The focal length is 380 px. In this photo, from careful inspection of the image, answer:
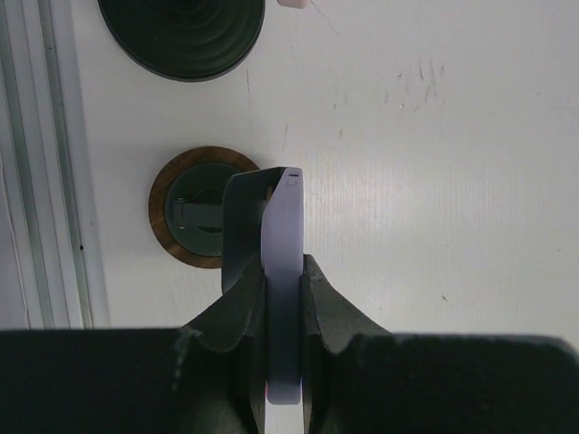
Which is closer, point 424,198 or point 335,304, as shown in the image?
point 335,304

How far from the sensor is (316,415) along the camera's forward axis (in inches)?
2.62

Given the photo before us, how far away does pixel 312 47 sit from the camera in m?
0.29

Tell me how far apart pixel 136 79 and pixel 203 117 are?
0.175 feet

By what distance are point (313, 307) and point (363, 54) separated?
26.6 cm

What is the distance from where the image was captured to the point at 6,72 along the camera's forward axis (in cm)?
26.4

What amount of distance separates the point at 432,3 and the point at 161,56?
0.22 m

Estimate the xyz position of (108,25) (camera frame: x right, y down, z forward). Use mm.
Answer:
(-123, -130, 253)

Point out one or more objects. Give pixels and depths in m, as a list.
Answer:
- round-based stand (196,223): 0.262 m
- phone (286,214): 0.123 m

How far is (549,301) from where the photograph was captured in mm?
383

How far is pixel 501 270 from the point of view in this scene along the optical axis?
1.195 ft

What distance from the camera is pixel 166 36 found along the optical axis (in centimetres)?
25.9

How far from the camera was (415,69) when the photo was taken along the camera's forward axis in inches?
12.35

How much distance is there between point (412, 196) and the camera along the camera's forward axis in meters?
0.33

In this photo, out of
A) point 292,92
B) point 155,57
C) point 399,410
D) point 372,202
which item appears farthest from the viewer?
point 372,202

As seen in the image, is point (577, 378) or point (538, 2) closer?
point (577, 378)

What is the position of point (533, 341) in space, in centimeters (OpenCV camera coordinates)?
(2.2, 1.1, 3.4)

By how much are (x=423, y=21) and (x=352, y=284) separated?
0.23m
